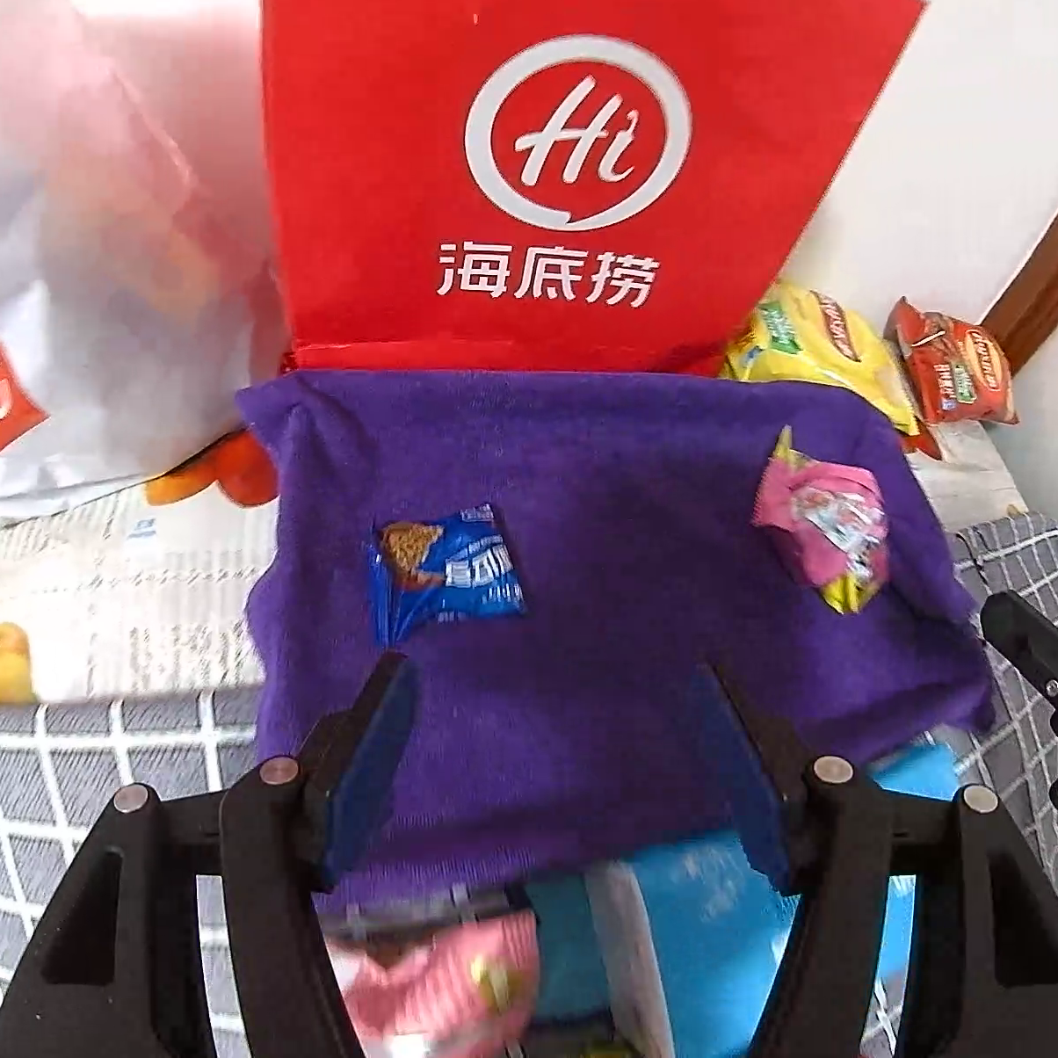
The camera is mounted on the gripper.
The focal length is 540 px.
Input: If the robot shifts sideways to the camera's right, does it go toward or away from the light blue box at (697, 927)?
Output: Toward.
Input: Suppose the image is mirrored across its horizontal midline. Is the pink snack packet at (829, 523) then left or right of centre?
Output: Right.
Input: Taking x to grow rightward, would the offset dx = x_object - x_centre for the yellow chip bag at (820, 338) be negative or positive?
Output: Positive.
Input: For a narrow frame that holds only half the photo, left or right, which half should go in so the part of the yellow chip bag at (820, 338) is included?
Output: Right.
